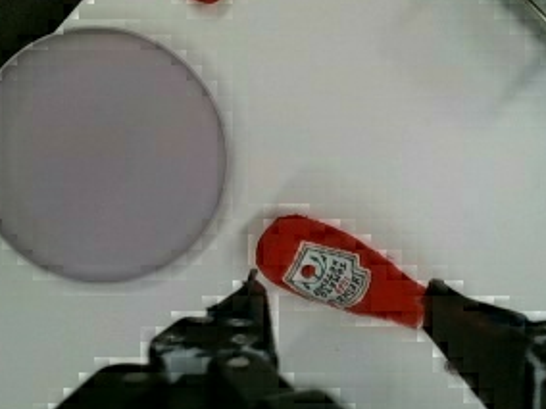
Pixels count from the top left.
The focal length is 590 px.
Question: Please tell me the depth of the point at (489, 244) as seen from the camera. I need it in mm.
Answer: That's 604 mm.

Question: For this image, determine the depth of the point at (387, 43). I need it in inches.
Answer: Roughly 23.5 in from the viewpoint.

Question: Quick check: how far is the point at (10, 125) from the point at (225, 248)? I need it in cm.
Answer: About 23.1 cm apart.

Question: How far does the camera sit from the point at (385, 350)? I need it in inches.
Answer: The point at (385, 350) sits about 23.3 in away.

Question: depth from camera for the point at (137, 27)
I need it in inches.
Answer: It's 22.0 in away.

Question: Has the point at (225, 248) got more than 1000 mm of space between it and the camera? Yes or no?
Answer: no

